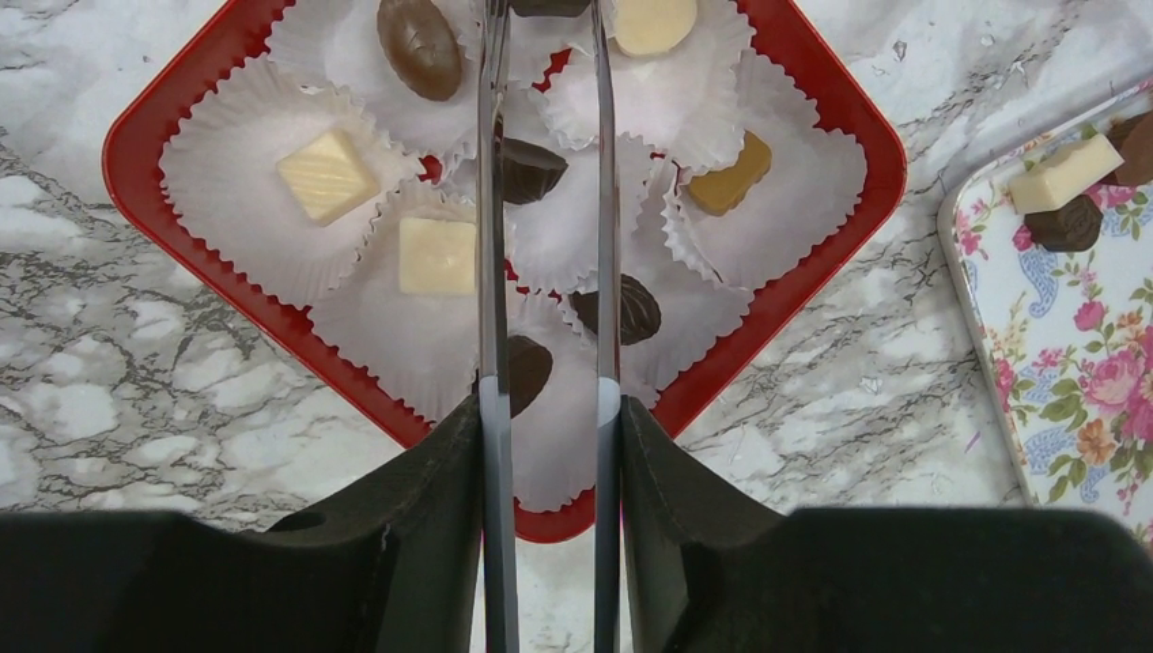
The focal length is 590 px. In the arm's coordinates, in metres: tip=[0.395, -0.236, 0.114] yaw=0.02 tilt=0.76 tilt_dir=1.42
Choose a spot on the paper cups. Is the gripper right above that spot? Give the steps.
Paper cups: at (802, 191)
Where the gripper would land: (529, 358)
Error right in the picture: about 0.110 m
Error up in the picture: about 0.064 m
Picture right, in the arm's axes = (cos(yaw), sin(yaw)) = (cos(0.02), sin(0.02)) = (1.000, 0.020)
Picture up, in the arm's axes = (-sin(yaw), cos(yaw)) = (-0.020, 1.000)
Move = error right * picture right + error up * picture up = 0.110 * (1.000, 0.020) + 0.064 * (-0.020, 1.000) = (0.109, 0.066) m
New position = tip + move = (0.395, -0.236) + (0.109, 0.066) = (0.504, -0.170) m
Distance to move = sqrt(0.109^2 + 0.066^2) = 0.127 m
Lined up (within 0.02 m)? 0.127 >= 0.02, so no
